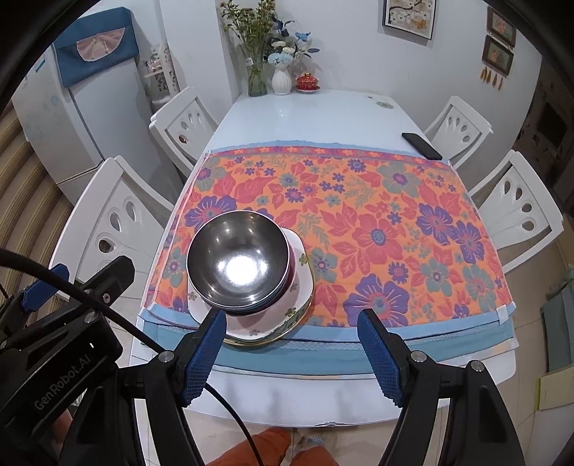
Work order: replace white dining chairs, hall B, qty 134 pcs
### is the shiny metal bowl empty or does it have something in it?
The metal bowl is empty.

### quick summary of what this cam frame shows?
A wrist or gripper camera looks down at a white dining table with a floral orange tablecloth, a metal bowl resting on plates, and white chairs around it.

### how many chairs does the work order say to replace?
The work order calls for 134 pcs.

### Which has the larger distance to the camera, the black phone near 422,146 or the point near 307,82?
point near 307,82

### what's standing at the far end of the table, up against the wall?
vases with flowers

